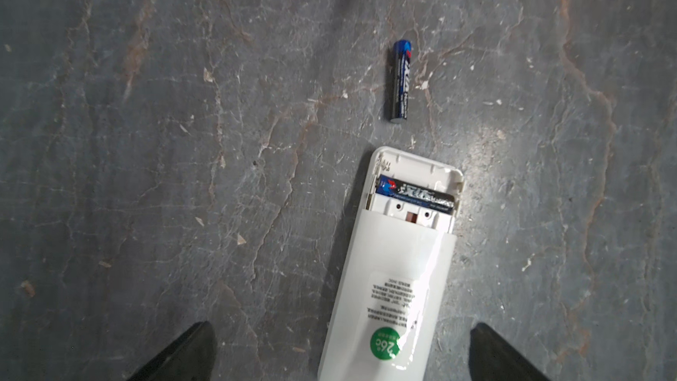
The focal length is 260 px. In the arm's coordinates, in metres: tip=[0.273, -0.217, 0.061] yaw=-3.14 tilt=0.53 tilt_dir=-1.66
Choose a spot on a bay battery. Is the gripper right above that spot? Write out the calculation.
Bay battery: pixel (414, 198)
Where the gripper would land: (331, 299)
Gap right in the image ≈ 0.044 m
Gap up in the image ≈ 0.051 m
Image right, in the arm's axes = (cos(yaw), sin(yaw)) = (cos(-3.14), sin(-3.14)) = (-1.000, -0.002)
Image up, in the arm's axes = (-sin(yaw), cos(yaw)) = (0.002, -1.000)
Move = gap right * image right + gap up * image up = 0.044 * (-1.000, -0.002) + 0.051 * (0.002, -1.000) = (-0.044, -0.051) m
New position = tip + move = (0.273, -0.217) + (-0.044, -0.051) = (0.229, -0.268) m
Length of the move = sqrt((-0.044)^2 + (-0.051)^2) = 0.067 m
Lined up (within 0.02 m)? 0.067 >= 0.02, so no
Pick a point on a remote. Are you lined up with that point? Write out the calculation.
Remote: pixel (388, 289)
Where the gripper would land: (331, 299)
Gap right in the image ≈ 0.029 m
Gap up in the image ≈ 0.008 m
Image right, in the arm's axes = (cos(yaw), sin(yaw)) = (cos(-3.14), sin(-3.14)) = (-1.000, -0.002)
Image up, in the arm's axes = (-sin(yaw), cos(yaw)) = (0.002, -1.000)
Move = gap right * image right + gap up * image up = 0.029 * (-1.000, -0.002) + 0.008 * (0.002, -1.000) = (-0.029, -0.008) m
New position = tip + move = (0.273, -0.217) + (-0.029, -0.008) = (0.244, -0.225) m
Length of the move = sqrt((-0.029)^2 + (-0.008)^2) = 0.030 m
Lined up (within 0.02 m)? 0.030 >= 0.02, so no
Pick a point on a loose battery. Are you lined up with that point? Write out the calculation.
Loose battery: pixel (400, 82)
Where the gripper would land: (331, 299)
Gap right in the image ≈ 0.038 m
Gap up in the image ≈ 0.112 m
Image right, in the arm's axes = (cos(yaw), sin(yaw)) = (cos(-3.14), sin(-3.14)) = (-1.000, -0.002)
Image up, in the arm's axes = (-sin(yaw), cos(yaw)) = (0.002, -1.000)
Move = gap right * image right + gap up * image up = 0.038 * (-1.000, -0.002) + 0.112 * (0.002, -1.000) = (-0.038, -0.112) m
New position = tip + move = (0.273, -0.217) + (-0.038, -0.112) = (0.235, -0.329) m
Length of the move = sqrt((-0.038)^2 + (-0.112)^2) = 0.118 m
Lined up (within 0.02 m)? 0.118 >= 0.02, so no
